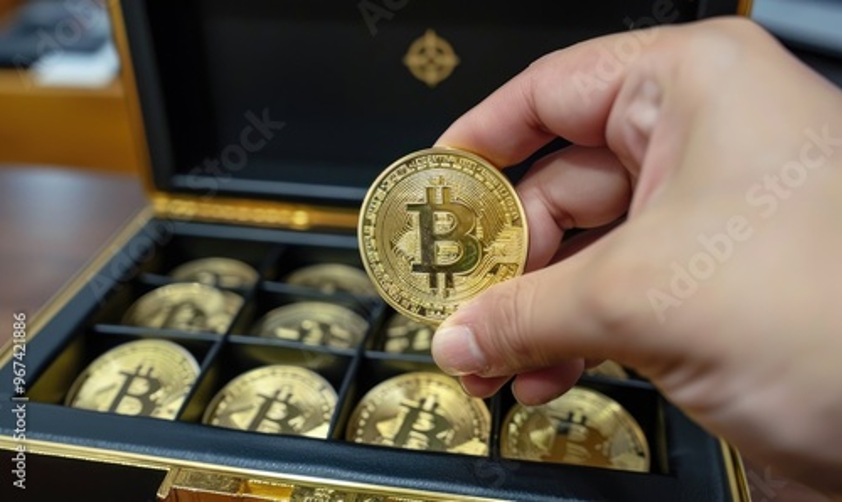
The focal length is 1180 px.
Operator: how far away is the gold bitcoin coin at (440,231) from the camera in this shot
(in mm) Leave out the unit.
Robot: 279
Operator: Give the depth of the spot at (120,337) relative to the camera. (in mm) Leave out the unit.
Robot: 335
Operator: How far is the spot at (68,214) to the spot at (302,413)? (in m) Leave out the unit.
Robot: 0.140
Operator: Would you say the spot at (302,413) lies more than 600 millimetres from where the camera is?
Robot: No
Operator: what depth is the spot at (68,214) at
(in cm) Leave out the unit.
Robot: 40.7
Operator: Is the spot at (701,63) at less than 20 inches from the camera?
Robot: Yes
